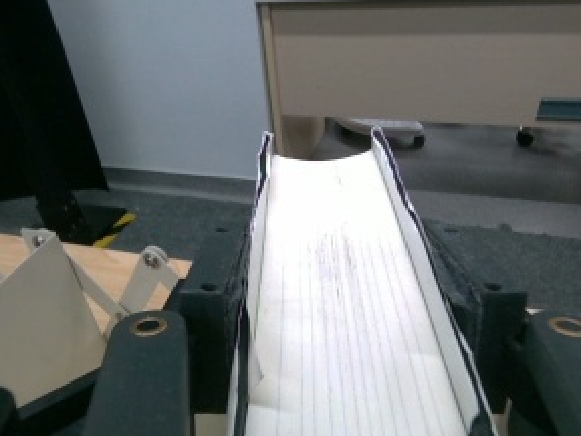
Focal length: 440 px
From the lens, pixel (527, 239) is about 54.5 in away.
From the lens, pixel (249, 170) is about 65.2 in away.
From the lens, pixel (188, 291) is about 2.9 in away.
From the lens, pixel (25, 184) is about 58.8 in away.
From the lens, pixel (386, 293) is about 3.6 in away.
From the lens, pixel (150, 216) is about 65.1 in away.
